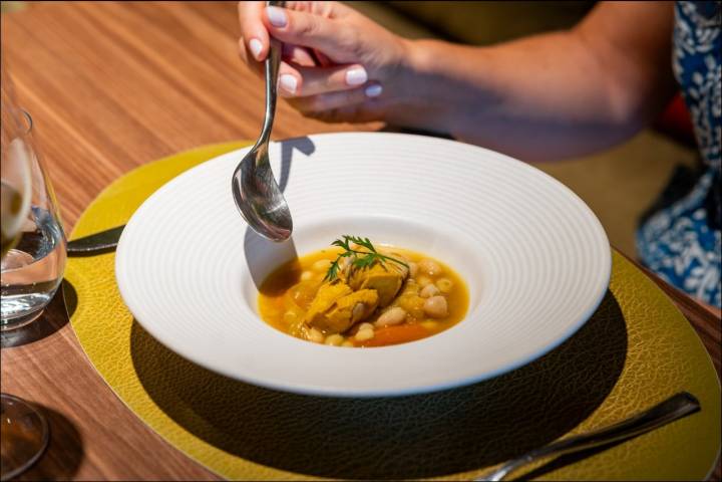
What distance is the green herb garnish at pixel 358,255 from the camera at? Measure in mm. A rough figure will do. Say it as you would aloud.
seven hundred forty-six millimetres
